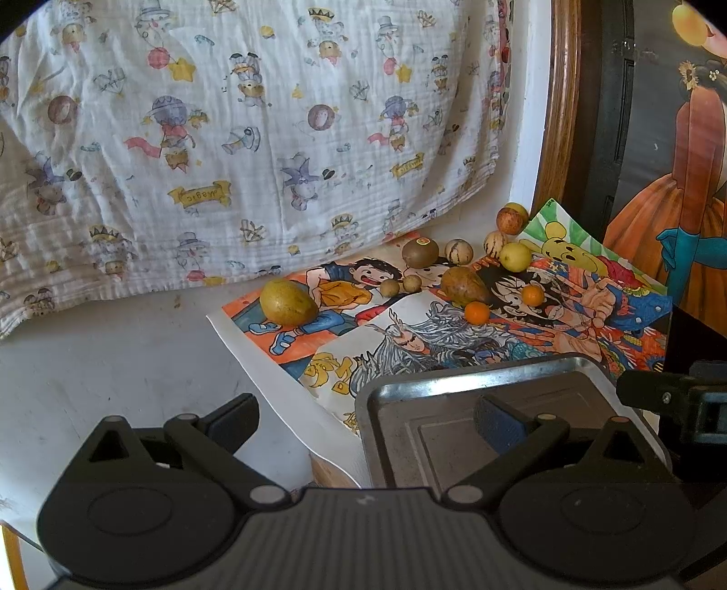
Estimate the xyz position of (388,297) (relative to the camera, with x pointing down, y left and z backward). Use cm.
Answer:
(-2.5, -3.2, -47.3)

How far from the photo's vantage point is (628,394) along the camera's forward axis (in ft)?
0.42

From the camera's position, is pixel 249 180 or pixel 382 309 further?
pixel 382 309

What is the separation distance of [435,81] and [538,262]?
0.38 m

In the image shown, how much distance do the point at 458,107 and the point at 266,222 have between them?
0.41m

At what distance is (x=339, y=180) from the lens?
426 mm

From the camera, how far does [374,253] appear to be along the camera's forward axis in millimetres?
560

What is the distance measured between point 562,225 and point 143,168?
0.83 m

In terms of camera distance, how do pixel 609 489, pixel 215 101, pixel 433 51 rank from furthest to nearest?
pixel 433 51, pixel 215 101, pixel 609 489

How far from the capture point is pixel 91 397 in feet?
1.16

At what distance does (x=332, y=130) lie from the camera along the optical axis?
38.0cm

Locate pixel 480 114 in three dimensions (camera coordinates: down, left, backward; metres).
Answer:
(-0.381, -0.216, -0.533)

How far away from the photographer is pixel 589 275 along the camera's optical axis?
1.683 ft

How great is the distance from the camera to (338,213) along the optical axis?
17.78 inches

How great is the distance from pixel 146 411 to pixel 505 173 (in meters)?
0.90

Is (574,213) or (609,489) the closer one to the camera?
(609,489)

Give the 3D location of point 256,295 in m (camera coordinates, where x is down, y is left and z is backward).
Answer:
(-0.027, 0.151, -0.450)

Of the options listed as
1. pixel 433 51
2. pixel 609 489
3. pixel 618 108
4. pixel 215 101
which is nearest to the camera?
pixel 609 489

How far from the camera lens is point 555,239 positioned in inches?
27.14

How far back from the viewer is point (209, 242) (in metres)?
0.37

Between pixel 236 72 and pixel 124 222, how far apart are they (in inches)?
8.10

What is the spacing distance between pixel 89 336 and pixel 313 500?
0.44 metres
